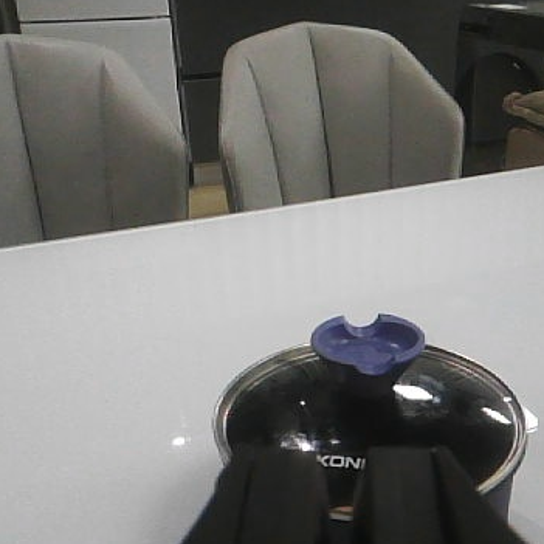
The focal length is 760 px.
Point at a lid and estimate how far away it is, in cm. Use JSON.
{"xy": [357, 389], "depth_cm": 39.2}
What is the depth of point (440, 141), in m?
1.451
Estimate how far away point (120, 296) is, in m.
0.764
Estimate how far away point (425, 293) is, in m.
0.764
